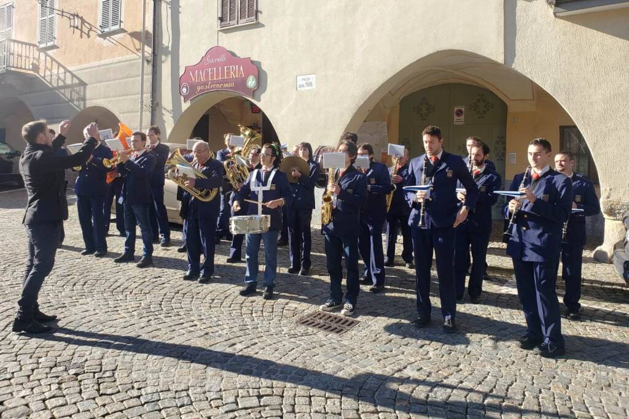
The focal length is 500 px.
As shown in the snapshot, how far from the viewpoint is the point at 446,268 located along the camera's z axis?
4.85 metres

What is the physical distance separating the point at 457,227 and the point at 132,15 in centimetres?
1250

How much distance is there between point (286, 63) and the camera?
1148 cm

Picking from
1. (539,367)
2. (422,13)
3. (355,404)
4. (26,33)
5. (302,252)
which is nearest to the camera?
(355,404)

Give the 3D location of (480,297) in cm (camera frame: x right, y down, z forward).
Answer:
(199, 105, 604)

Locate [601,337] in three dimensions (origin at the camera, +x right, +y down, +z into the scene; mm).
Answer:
(2718, 1212, 4770)

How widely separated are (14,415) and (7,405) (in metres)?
0.17

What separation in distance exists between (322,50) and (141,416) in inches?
360

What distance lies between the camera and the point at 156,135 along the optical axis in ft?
27.8

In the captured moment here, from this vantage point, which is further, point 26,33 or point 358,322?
point 26,33

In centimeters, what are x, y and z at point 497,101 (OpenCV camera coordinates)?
(448, -264, 1228)

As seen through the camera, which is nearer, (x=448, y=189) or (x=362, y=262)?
(x=448, y=189)

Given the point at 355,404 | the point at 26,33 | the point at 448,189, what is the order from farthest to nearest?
1. the point at 26,33
2. the point at 448,189
3. the point at 355,404

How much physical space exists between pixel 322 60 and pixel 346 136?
4.31 m

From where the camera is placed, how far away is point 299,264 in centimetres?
715

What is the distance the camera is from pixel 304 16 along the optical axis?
11148 millimetres

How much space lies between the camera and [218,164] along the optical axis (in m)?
6.70

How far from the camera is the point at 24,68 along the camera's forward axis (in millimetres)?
17625

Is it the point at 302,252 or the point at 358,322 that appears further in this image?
the point at 302,252

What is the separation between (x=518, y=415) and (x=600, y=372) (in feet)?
3.67

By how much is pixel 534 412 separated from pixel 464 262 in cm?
239

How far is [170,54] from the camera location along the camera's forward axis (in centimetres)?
1366

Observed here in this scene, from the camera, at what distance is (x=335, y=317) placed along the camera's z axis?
5.22 meters
